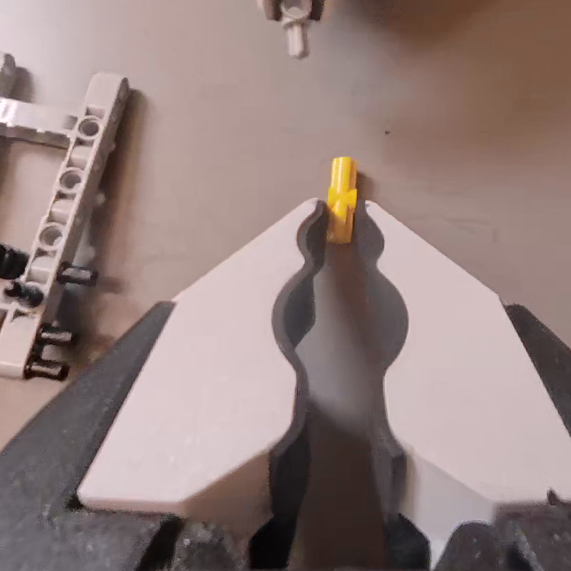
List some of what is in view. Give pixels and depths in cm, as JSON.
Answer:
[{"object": "yellow connector pin", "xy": [340, 197], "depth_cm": 14.7}]

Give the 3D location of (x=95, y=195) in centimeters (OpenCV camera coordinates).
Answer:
(-5.3, -2.7, 15.7)

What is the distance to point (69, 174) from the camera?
0.147 m

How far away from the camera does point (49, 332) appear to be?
0.454 ft

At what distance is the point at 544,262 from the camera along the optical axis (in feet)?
0.495

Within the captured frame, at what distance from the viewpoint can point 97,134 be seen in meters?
0.155

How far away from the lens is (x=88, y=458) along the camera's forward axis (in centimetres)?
7.4

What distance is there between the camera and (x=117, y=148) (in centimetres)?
15.9

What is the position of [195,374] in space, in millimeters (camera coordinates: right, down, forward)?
(-13, 13, 84)

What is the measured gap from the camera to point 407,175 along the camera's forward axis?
0.155 metres

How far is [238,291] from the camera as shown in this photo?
100 mm
